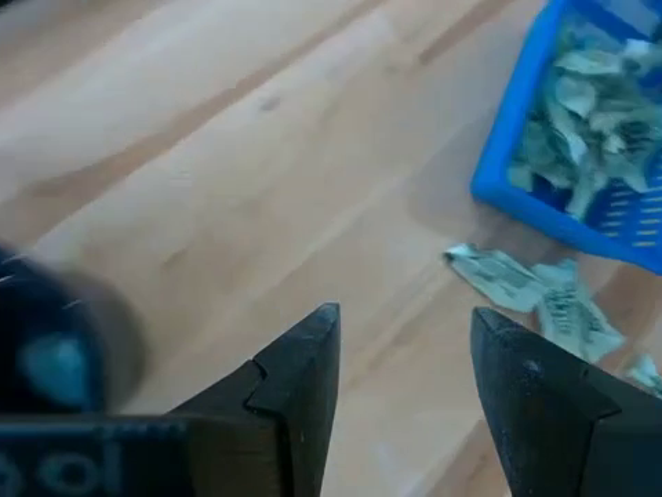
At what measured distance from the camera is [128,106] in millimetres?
233

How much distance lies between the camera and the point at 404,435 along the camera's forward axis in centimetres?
24.3

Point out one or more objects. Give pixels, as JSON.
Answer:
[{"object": "black round cup", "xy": [22, 361]}]

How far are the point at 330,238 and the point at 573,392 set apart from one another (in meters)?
0.187

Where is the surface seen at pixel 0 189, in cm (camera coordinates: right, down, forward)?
(-15.2, -2.7, 22.0)

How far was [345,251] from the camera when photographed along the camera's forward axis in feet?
0.806

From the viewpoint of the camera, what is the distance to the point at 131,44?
23.6 centimetres

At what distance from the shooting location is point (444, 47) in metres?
0.267

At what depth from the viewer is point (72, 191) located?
225 millimetres

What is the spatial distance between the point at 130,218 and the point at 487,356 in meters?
0.191

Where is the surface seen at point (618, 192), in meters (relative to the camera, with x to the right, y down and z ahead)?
(0.179, -0.035, 0.262)

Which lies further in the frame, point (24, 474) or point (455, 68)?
point (455, 68)

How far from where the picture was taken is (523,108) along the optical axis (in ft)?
0.709

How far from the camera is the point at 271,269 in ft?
0.782

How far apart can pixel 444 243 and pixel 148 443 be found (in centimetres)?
23.4

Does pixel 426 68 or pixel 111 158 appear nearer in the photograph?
pixel 111 158

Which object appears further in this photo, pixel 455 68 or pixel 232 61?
pixel 455 68

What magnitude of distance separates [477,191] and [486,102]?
0.064 meters
